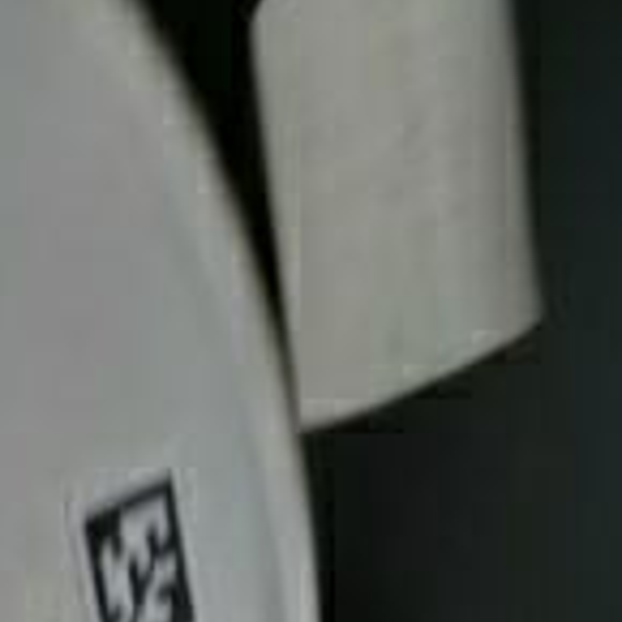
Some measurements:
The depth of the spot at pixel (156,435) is 14.6 cm.
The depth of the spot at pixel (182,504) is 14.8 cm.
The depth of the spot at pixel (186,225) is 14.1 cm.
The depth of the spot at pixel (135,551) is 14.9 cm.
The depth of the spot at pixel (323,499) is 15.2 cm.
